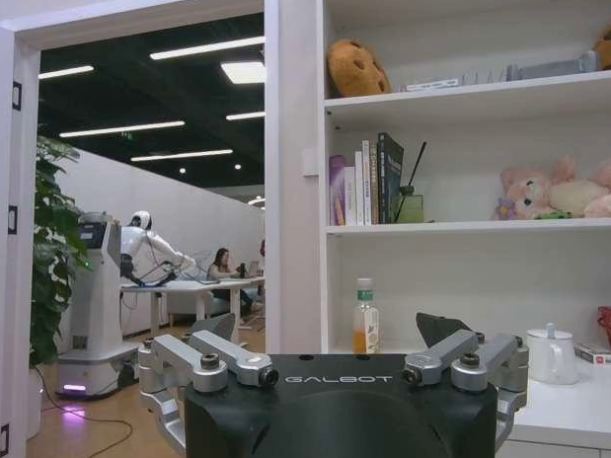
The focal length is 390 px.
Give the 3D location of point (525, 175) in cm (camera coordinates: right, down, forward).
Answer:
(62.6, -15.3, 109.6)

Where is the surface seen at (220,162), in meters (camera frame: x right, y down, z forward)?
(-1.485, -1.167, 6.820)

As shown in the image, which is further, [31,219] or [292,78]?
[31,219]

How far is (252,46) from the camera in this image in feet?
14.932

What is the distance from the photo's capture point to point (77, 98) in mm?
5631

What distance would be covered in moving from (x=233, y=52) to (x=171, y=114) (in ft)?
6.463

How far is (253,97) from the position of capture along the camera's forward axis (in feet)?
18.775

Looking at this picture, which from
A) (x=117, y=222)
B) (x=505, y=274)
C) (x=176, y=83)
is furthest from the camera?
(x=176, y=83)

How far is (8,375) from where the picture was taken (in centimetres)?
162.3

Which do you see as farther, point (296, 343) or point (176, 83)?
point (176, 83)

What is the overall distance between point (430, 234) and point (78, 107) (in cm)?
610.7

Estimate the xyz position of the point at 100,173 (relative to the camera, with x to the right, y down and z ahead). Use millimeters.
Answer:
(-2231, -607, 4210)

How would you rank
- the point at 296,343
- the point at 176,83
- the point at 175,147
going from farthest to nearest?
1. the point at 175,147
2. the point at 176,83
3. the point at 296,343

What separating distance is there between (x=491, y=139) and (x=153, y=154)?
5909 mm

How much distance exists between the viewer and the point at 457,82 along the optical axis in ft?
3.473

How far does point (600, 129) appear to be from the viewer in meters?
1.095

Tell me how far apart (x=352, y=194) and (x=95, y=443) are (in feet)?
6.738

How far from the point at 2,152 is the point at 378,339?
1.703 metres

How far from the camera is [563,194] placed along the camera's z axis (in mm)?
1011

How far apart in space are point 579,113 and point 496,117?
225mm

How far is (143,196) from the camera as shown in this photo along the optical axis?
4.815 metres

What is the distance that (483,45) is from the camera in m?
1.185

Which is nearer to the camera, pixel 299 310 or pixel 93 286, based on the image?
pixel 299 310
